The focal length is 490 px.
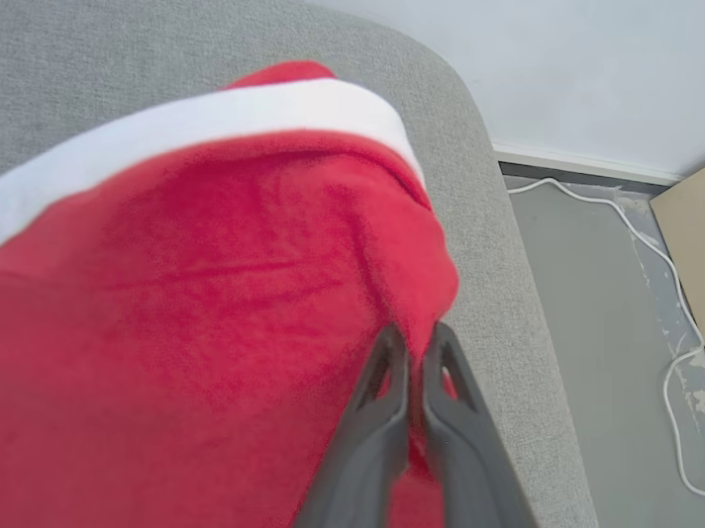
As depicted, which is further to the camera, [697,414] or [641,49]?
[697,414]

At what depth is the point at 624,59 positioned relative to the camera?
1.889 ft

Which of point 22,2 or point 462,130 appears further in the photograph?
point 462,130

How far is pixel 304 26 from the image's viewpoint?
0.33m

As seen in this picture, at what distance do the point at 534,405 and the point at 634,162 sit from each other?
0.74 m

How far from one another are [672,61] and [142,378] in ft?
2.34

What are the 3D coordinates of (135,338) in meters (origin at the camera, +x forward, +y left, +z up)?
(0.156, 0.065, -0.023)

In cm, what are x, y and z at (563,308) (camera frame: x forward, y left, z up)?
(73.7, -33.8, -7.0)

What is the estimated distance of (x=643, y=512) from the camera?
0.62 meters

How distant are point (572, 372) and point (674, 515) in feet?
0.86

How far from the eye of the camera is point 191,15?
0.29m

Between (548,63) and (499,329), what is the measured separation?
0.43 metres

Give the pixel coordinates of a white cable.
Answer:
[673,366]

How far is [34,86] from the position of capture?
23.2 cm

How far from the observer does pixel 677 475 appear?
66.7 cm

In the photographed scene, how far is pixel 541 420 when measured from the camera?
26.3 centimetres

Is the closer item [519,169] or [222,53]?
[222,53]

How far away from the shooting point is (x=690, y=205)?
847 mm

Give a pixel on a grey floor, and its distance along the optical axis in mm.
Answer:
(590, 325), 737 mm
